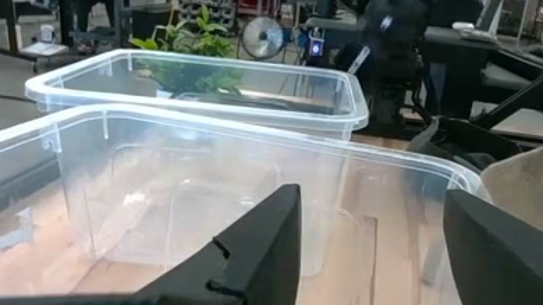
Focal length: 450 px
Tell me whether the spot at (x=373, y=290) is closer to the camera than the spot at (x=286, y=247). Reply YES or NO.
=> NO.
Verify: the spot at (x=279, y=266) has smaller depth from the camera than the spot at (x=361, y=282). Reply YES or NO.
=> YES.
Estimate how far from the lens the spot at (x=107, y=276) is. Tell me briefly.
=> About 35 cm from the camera.
please estimate depth for the spot at (x=247, y=254)
Answer in a sentence.
=> The spot at (x=247, y=254) sits about 7 cm away.
